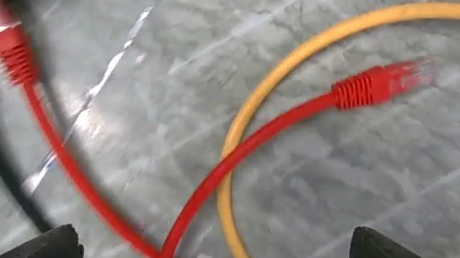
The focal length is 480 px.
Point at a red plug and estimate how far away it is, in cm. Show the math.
Pixel: (380, 84)
Endpoints: (377, 65), (389, 98)
Size in pixels = sqrt((389 - 377)**2 + (98 - 65)**2) = 35 px
Real size ~ 1.5 cm
Depth = focal length * real size / size in pixels = 480 * 1.5 / 35 = 20.6 cm
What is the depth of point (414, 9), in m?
0.189
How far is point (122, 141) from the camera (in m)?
0.214
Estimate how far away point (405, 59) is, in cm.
20.3
